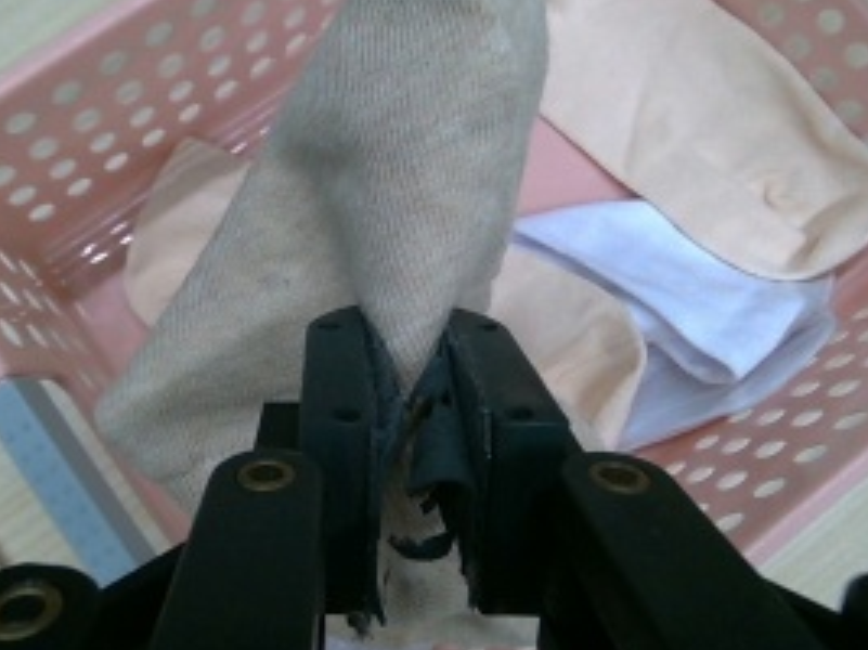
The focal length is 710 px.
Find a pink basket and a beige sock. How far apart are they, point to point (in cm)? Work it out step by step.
Pink basket: pixel (14, 183), depth ≈ 21.1 cm
Beige sock: pixel (677, 95), depth ≈ 26.8 cm
Offset across the image ≈ 23.1 cm
Depth offset = 26.8 - 21.1 = 5.7 cm
Distance = sqrt(offset across the image^2 + depth offset^2) = sqrt(23.1^2 + 5.7^2) = 23.8 cm
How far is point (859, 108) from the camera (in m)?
0.248
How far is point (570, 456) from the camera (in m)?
0.077
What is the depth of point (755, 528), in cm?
17.6
